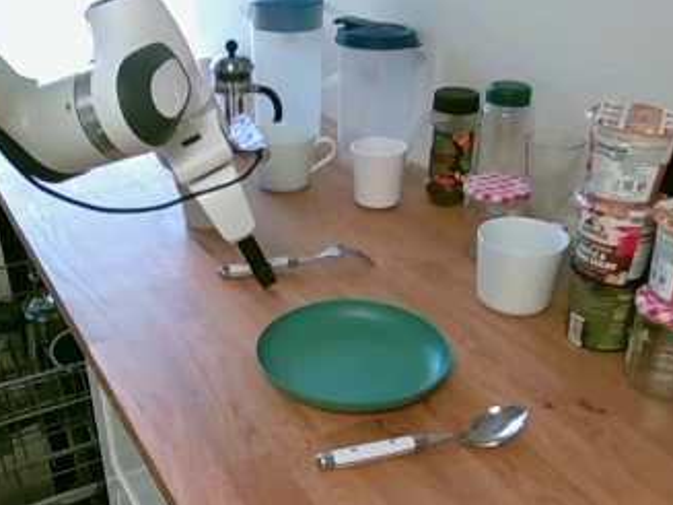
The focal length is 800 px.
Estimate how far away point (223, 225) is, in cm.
83.4
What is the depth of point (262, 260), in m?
0.92
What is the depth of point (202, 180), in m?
0.82
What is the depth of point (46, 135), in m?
0.75
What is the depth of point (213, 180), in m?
0.82
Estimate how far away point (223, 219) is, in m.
0.83
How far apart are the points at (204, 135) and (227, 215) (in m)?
0.08
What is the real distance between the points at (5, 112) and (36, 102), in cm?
3.1
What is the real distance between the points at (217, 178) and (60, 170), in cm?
15.3
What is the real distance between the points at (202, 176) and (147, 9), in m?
0.16
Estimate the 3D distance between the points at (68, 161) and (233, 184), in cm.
16.2
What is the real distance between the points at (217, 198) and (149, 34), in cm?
16.7
